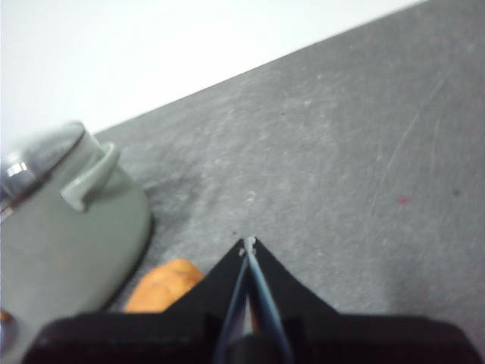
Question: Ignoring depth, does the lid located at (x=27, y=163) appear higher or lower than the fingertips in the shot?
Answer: Higher

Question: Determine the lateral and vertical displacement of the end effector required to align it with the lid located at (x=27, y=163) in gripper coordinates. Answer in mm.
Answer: 274 mm left, 62 mm down

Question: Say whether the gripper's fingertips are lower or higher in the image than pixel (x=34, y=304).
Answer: Higher

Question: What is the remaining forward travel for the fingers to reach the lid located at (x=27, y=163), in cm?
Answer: About 29 cm

